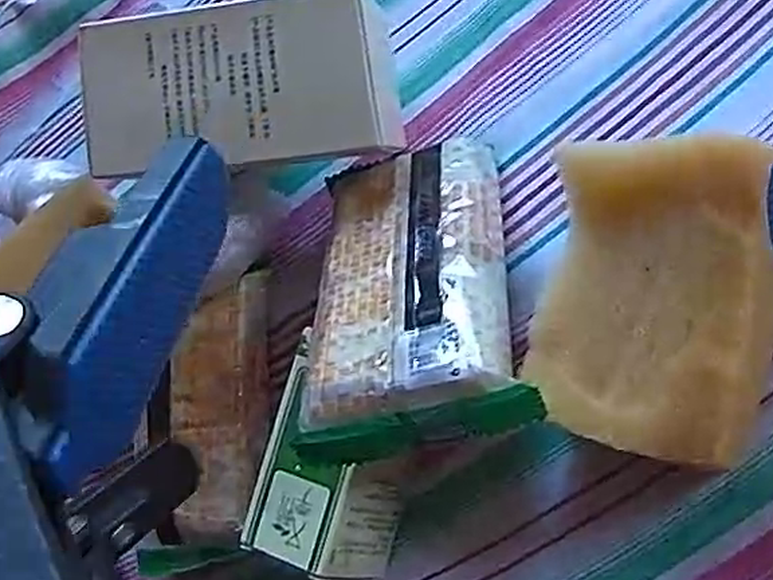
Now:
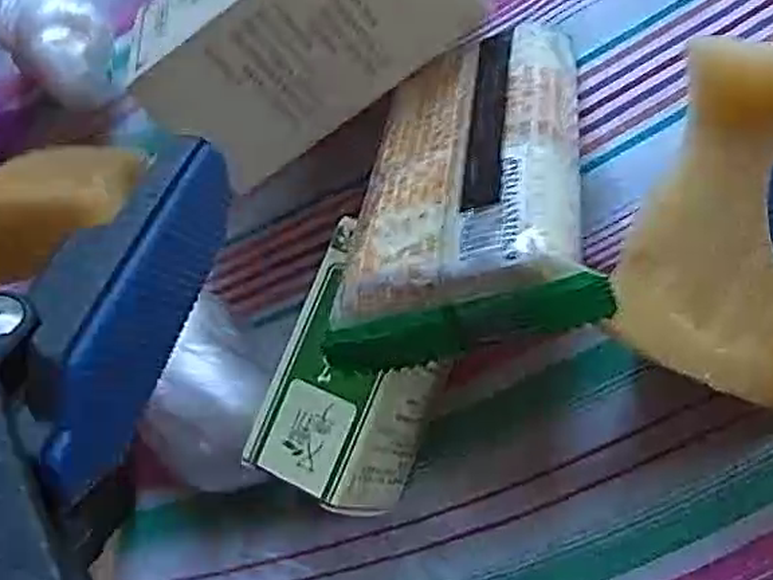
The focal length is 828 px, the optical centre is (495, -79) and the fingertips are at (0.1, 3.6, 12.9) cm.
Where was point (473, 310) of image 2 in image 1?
[423, 416]
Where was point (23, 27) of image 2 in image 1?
[20, 195]
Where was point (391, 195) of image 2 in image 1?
[341, 308]
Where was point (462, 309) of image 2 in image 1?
[413, 415]
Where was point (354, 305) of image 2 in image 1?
[320, 411]
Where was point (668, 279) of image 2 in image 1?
[569, 359]
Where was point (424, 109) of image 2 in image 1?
[364, 224]
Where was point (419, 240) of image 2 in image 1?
[372, 355]
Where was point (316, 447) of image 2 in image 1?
[299, 527]
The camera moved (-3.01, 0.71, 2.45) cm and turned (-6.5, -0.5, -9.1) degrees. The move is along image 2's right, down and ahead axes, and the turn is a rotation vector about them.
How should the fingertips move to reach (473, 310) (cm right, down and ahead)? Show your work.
In image 1: (423, 416)
Lens distortion: too large to triangulate
Depth: about 14.8 cm
Right of the camera: about -0.4 cm
Down from the camera: about 7.6 cm
Offset = (right, down, depth) - fingertips = (-0.4, 7.6, 14.8) - (0.1, 3.6, 12.9) = (-0.5, 4.0, 1.9) cm
Between the fingers? no
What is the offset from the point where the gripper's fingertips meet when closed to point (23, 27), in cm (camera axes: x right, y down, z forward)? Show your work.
In image 1: (20, 195)
Lens distortion: too large to triangulate
Depth: about 28.0 cm
Right of the camera: about -18.2 cm
Down from the camera: about 4.1 cm
Offset = (right, down, depth) - fingertips = (-18.2, 4.1, 28.0) - (0.1, 3.6, 12.9) = (-18.3, 0.5, 15.1) cm
Between the fingers? no
